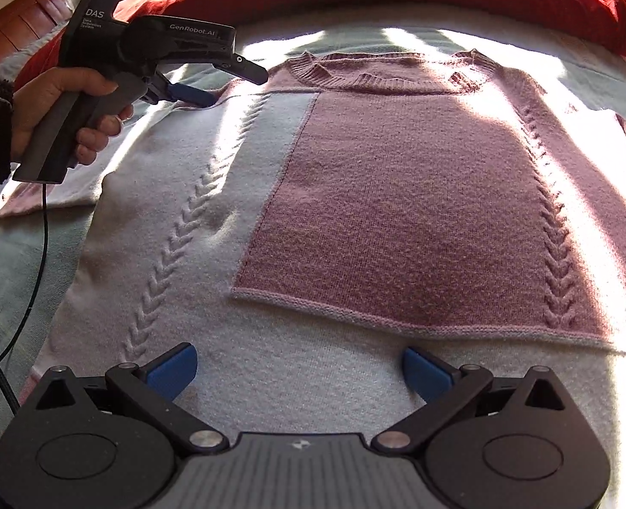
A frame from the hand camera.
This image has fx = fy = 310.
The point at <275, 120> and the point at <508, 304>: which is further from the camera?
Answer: the point at <275, 120>
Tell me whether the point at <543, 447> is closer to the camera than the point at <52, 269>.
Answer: yes
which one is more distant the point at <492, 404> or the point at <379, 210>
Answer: the point at <379, 210>
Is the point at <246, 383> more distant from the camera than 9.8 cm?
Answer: yes
